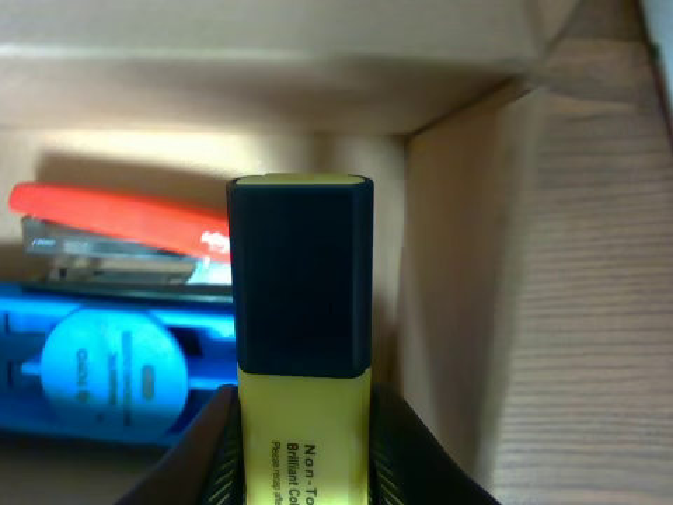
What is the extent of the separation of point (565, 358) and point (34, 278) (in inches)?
8.47

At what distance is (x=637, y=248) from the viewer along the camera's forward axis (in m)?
0.178

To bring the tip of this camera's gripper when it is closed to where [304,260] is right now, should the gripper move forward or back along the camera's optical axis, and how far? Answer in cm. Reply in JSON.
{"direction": "back", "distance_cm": 1.8}

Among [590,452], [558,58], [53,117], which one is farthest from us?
[590,452]

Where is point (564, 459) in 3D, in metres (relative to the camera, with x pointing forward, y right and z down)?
(0.193, 0.094, 0.086)

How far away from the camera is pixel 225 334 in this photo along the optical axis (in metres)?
0.163

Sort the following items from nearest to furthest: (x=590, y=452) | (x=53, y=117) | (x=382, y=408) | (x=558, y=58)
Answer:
(x=382, y=408) < (x=53, y=117) < (x=558, y=58) < (x=590, y=452)

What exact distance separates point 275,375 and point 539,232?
13.4cm

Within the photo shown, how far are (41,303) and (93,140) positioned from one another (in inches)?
2.48

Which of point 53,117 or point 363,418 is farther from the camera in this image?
point 53,117

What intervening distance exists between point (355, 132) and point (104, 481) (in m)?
0.161

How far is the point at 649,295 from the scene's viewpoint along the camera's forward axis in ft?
0.593

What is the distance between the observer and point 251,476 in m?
0.082

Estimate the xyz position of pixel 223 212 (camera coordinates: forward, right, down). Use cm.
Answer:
(17.2, -4.3, -1.5)

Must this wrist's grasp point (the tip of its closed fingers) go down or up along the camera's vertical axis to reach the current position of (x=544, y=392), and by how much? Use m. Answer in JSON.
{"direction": "down", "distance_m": 0.022}

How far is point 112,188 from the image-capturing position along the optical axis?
170 millimetres

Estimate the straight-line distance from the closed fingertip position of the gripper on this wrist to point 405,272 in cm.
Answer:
9.3

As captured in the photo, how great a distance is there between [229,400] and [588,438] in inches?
6.74

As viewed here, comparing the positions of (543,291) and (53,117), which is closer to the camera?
(53,117)

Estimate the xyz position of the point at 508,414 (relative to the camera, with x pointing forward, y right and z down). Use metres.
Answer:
(0.189, 0.070, 0.066)

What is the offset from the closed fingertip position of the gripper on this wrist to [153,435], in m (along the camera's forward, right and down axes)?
(0.066, -0.060, 0.032)

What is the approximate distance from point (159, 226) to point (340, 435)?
0.103 m

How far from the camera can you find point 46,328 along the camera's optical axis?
170 millimetres

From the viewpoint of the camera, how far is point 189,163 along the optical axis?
0.168 m

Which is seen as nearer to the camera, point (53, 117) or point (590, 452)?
point (53, 117)

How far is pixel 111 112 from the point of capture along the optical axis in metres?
0.137

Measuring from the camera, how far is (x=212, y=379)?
16.3 cm
